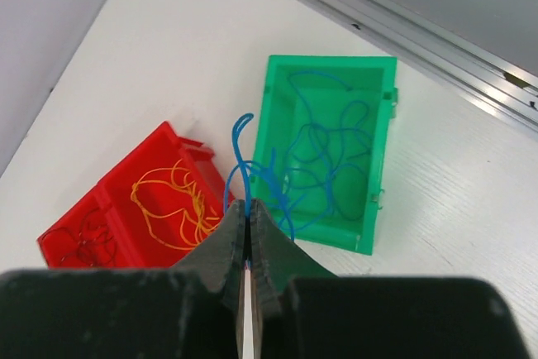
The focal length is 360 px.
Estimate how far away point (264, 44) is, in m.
0.446
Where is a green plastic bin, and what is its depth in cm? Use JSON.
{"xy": [342, 228], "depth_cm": 34.9}
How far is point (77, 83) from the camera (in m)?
0.569
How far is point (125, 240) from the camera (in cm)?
39.8
